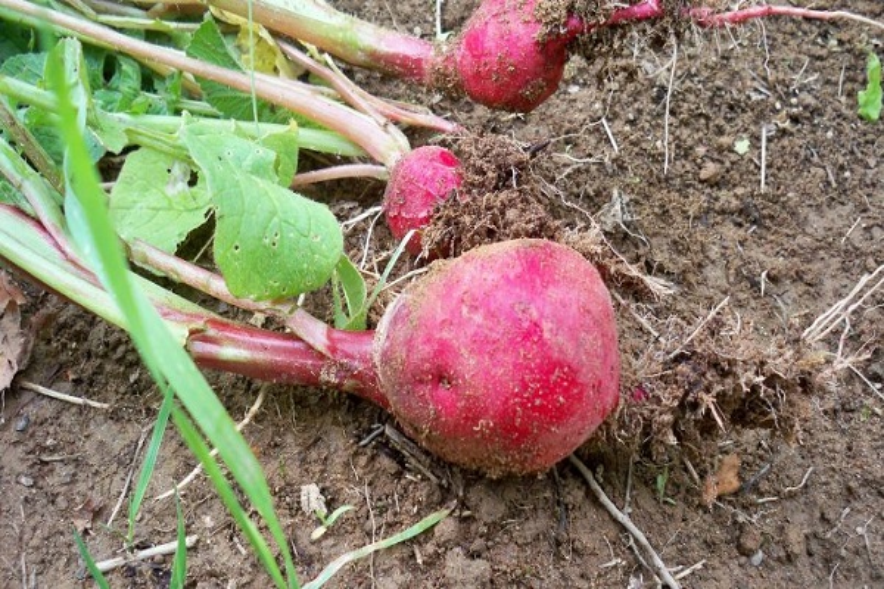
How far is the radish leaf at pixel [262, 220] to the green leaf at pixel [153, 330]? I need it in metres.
about 0.076 metres
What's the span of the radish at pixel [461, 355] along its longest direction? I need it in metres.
about 0.105 metres
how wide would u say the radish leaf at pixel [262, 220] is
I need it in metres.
about 0.026 metres
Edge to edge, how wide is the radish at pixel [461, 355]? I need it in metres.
about 0.053 metres
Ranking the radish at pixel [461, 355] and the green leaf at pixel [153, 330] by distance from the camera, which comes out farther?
the radish
